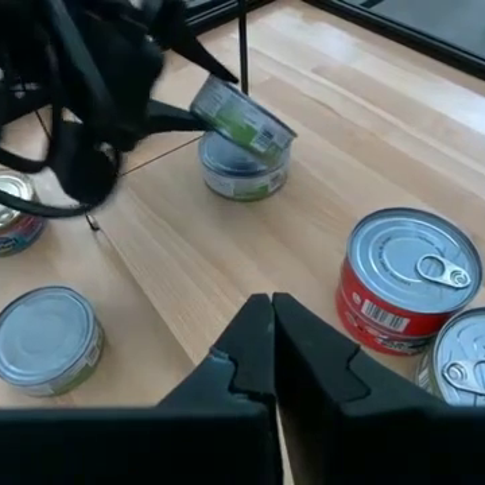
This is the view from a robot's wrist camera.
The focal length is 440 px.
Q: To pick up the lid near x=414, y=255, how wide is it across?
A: Approx. 8.5 centimetres.
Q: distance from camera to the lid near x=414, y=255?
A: Approx. 29.0 centimetres.
